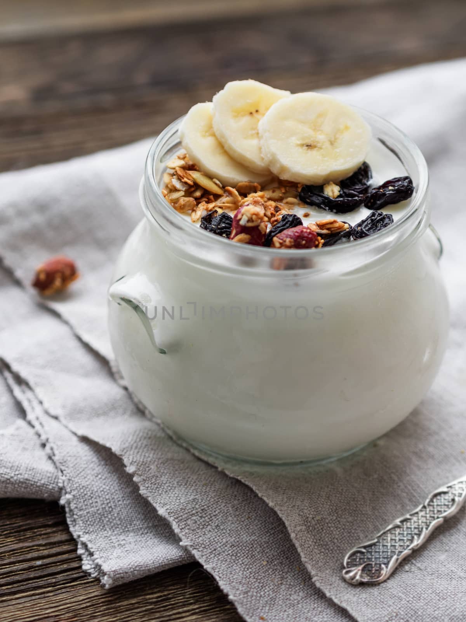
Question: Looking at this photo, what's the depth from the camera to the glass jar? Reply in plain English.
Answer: The glass jar sits about 11.7 inches away.

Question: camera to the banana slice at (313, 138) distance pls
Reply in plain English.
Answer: Estimated at 12.7 inches.

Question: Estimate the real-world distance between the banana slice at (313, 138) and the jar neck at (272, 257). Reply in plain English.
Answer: Looks like 2.0 inches.

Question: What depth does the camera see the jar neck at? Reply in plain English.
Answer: About 11.3 inches.

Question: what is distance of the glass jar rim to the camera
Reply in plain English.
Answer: 11.3 inches from the camera.

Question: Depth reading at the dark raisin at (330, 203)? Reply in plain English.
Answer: Maybe 12.4 inches.

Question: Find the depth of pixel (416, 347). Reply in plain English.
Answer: I'd say 12.5 inches.

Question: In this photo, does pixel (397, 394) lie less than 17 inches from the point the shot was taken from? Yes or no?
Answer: yes

